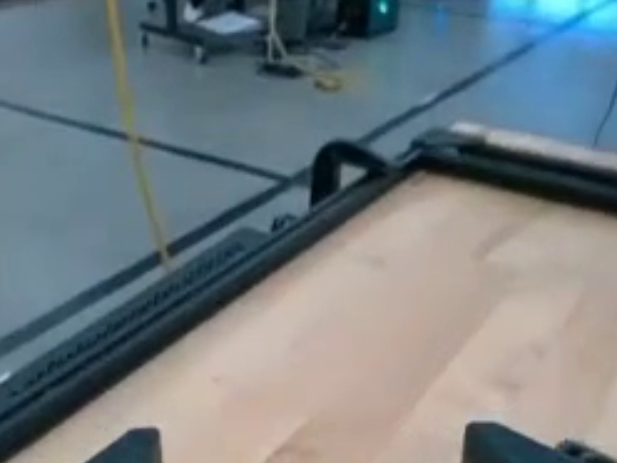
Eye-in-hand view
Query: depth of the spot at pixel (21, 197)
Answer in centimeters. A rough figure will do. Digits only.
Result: 275
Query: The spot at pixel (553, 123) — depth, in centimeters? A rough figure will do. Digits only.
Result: 372
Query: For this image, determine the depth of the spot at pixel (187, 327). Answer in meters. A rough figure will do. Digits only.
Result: 0.52
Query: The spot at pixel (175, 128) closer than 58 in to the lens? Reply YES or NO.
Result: NO.
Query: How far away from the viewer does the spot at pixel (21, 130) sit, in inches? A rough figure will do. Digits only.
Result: 133
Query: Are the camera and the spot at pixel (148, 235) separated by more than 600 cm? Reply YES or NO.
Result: NO.
